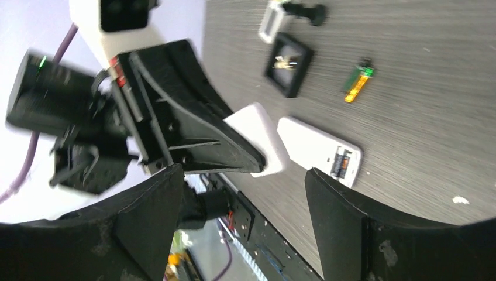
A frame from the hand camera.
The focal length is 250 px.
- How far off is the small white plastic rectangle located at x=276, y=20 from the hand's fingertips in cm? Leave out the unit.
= 28.0
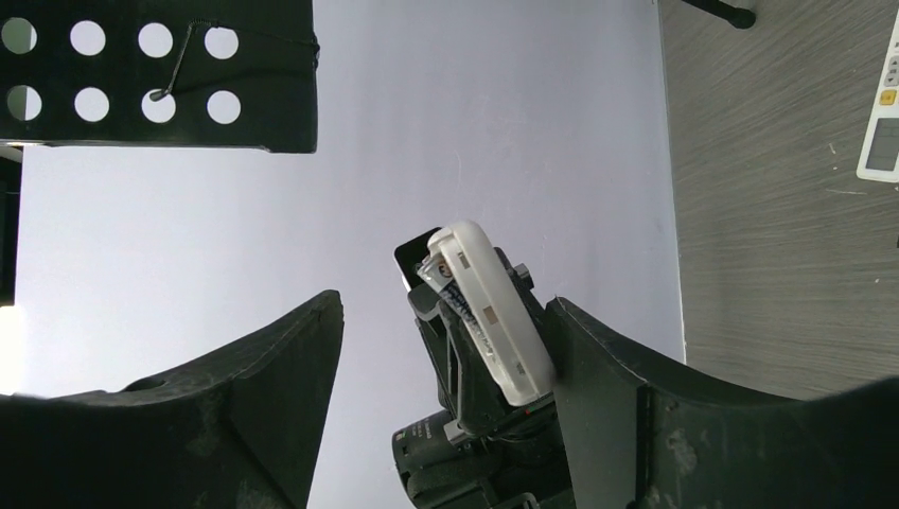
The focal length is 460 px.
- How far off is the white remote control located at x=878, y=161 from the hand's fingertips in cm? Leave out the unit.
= 38.6
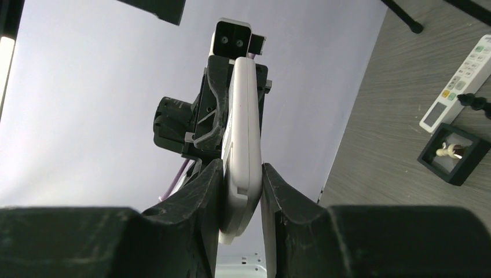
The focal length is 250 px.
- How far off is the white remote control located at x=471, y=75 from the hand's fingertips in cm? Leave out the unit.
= 39.5
